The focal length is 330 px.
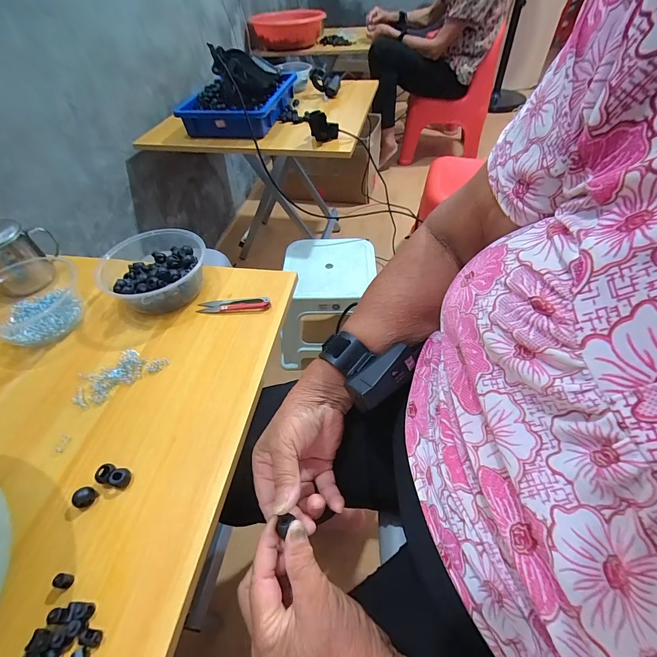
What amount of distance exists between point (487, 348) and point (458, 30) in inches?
72.73

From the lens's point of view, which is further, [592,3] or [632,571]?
[592,3]

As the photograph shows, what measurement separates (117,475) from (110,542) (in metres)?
0.05

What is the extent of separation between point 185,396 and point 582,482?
0.37 metres

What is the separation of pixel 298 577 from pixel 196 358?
0.27 meters

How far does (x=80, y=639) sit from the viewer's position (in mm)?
246

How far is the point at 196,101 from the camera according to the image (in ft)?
2.85

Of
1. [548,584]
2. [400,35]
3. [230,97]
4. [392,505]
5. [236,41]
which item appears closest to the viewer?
[548,584]

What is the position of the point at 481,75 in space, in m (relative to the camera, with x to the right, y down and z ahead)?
(0.720, -1.191, 1.572)

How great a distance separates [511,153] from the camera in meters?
0.22

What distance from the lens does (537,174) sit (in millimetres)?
198

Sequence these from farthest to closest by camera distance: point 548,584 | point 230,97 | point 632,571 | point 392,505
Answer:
1. point 230,97
2. point 392,505
3. point 548,584
4. point 632,571

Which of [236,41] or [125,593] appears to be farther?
[236,41]

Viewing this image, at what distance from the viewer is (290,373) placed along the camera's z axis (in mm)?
995

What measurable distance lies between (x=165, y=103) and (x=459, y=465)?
4.142 ft

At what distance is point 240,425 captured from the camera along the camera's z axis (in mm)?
367

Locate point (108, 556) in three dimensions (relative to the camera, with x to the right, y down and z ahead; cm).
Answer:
(-18.8, 19.4, 28.5)

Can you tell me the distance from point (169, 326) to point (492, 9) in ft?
6.07

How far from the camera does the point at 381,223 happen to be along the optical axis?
1418mm

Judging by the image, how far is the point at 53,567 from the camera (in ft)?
0.93

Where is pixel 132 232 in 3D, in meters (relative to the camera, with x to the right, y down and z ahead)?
(-0.550, -0.270, 0.937)

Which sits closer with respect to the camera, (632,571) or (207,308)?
(632,571)

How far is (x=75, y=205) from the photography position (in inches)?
30.36
